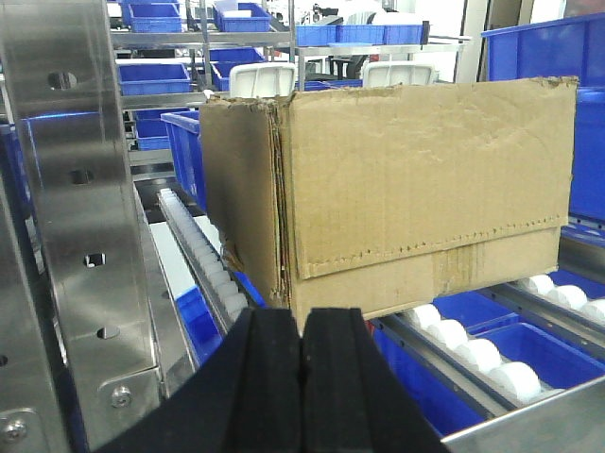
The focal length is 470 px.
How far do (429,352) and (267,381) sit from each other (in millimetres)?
345

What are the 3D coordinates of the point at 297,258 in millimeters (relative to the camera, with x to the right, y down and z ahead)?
(5, 41, 371)

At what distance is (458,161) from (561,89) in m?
0.12

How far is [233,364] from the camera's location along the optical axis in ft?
0.29

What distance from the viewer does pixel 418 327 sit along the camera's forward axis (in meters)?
0.42

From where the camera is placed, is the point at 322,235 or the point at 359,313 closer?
the point at 359,313

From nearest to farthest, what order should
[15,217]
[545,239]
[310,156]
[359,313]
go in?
[359,313] → [15,217] → [310,156] → [545,239]

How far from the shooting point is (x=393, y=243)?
0.40 meters

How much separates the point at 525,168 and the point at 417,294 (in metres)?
0.15

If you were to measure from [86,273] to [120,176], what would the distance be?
0.06 metres

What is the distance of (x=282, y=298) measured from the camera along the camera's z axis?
15.26 inches

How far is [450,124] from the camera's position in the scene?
38.7 cm

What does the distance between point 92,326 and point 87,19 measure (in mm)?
172

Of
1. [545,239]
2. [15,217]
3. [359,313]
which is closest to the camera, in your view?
[359,313]

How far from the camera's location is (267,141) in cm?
35.3

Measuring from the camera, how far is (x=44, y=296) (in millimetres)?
275

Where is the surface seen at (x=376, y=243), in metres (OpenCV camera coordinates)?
(0.071, 0.031, 0.390)

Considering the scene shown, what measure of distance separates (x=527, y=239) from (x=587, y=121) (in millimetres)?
359

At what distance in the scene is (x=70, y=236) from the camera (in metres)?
0.26

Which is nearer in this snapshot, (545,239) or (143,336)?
(143,336)

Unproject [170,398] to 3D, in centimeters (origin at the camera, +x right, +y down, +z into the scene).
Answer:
(-2.0, 3.2, 7.8)

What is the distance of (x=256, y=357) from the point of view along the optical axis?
0.09 m

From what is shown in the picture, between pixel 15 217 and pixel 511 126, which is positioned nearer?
pixel 15 217
